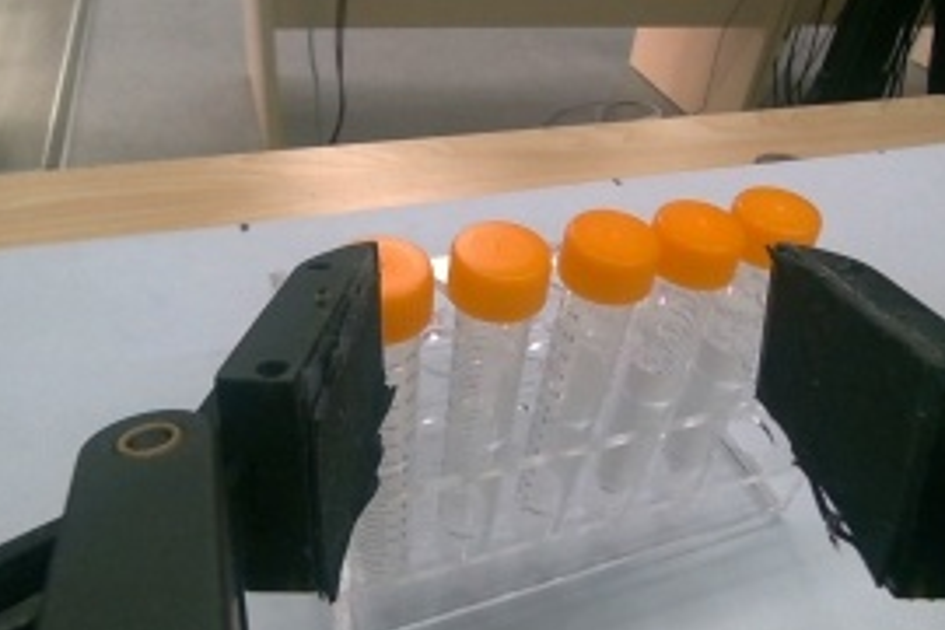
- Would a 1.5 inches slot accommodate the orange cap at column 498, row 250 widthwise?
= Yes.
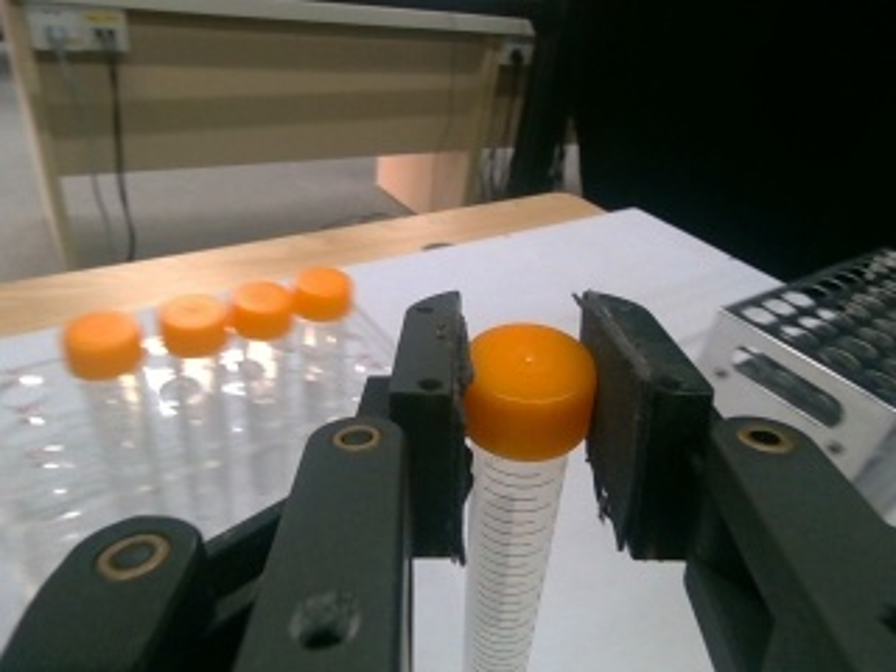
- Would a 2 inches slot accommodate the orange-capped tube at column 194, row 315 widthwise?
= Yes.
